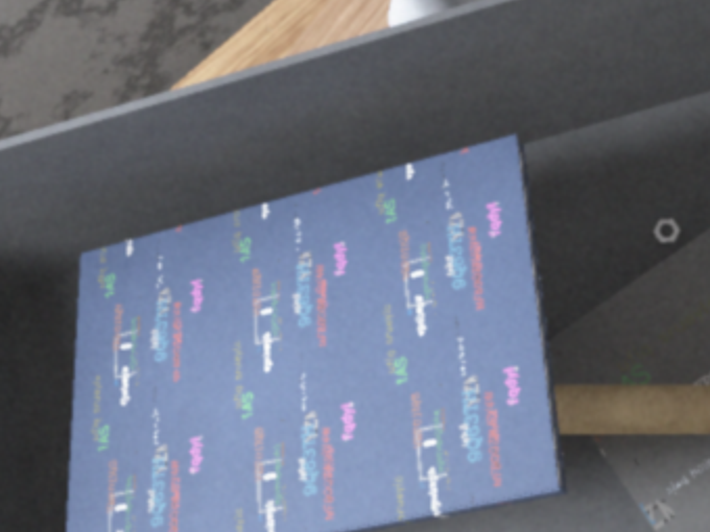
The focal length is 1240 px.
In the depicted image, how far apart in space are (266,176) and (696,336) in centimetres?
25.5

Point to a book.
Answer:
(314, 370)

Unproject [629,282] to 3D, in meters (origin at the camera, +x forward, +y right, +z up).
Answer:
(0.713, 0.160, -0.010)

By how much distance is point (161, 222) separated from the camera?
74.4 centimetres

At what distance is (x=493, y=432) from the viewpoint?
53.3 centimetres

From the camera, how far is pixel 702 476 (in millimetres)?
659

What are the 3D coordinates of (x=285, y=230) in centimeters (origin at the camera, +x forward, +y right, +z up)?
(62.0, -3.4, 1.8)

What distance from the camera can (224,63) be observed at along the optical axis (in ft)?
2.658

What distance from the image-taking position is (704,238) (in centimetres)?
67.9

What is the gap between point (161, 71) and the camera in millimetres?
1484

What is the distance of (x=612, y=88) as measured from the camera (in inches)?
26.64

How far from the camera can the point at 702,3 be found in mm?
579
